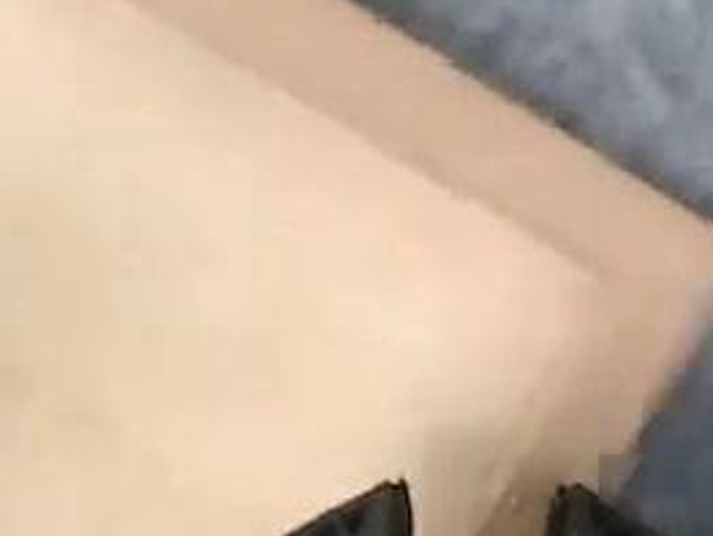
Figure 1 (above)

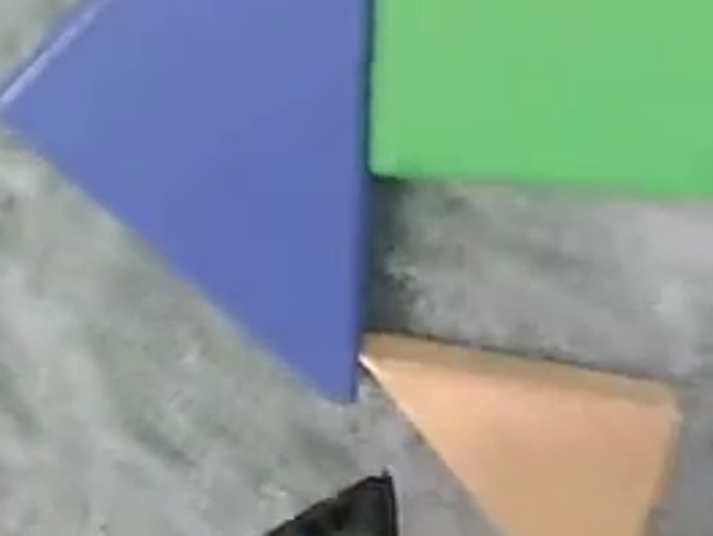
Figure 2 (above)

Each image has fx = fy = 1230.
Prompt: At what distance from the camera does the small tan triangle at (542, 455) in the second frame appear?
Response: 13.1 centimeters

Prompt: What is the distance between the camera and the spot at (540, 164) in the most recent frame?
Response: 11.8 centimeters

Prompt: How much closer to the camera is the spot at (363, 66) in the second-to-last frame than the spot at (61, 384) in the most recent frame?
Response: 2.0 centimeters

